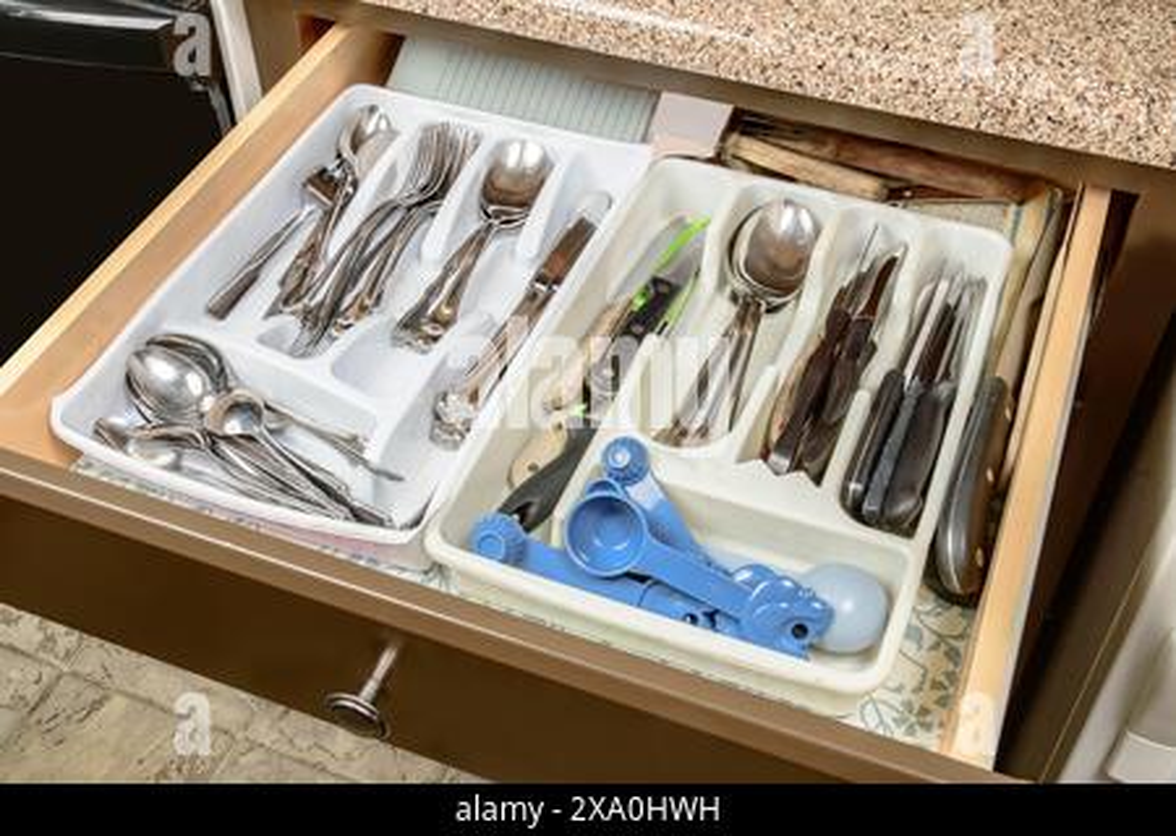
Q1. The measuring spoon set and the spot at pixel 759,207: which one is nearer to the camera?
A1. the measuring spoon set

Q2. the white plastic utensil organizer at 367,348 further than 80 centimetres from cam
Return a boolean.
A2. true

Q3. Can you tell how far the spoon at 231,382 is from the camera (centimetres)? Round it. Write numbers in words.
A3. one hundred eighteen centimetres

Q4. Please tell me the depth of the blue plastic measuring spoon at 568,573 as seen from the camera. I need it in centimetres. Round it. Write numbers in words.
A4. one hundred seven centimetres

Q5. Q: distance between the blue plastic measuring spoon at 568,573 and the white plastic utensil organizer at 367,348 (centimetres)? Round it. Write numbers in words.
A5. twenty-three centimetres

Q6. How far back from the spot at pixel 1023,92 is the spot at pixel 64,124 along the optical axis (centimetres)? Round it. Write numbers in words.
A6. twenty-nine centimetres

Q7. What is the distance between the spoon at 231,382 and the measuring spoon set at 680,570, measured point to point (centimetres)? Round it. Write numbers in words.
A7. thirty-one centimetres

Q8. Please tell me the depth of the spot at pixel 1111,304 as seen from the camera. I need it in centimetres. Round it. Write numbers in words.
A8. one hundred twenty centimetres

